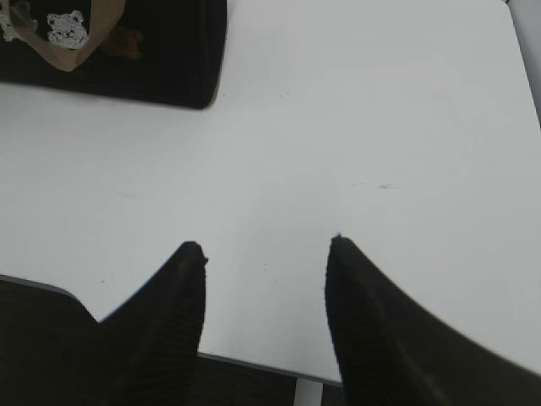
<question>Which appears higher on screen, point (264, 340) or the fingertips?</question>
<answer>The fingertips.</answer>
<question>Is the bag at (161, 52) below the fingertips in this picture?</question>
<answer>No.</answer>
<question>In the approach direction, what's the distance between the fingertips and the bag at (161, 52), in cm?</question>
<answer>Roughly 29.3 cm.</answer>
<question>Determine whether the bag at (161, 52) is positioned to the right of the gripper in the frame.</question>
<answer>no</answer>
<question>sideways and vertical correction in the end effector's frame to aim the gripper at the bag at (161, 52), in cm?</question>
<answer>9.1 cm to the left, 2.9 cm up.</answer>
